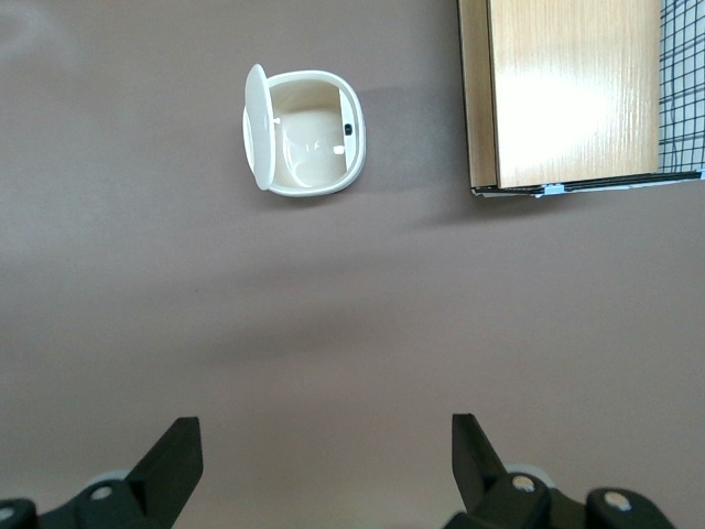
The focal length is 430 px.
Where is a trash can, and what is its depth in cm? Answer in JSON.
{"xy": [314, 149], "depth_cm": 59.0}
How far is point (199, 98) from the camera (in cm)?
59.2
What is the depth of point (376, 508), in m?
0.682
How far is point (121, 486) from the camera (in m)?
0.099
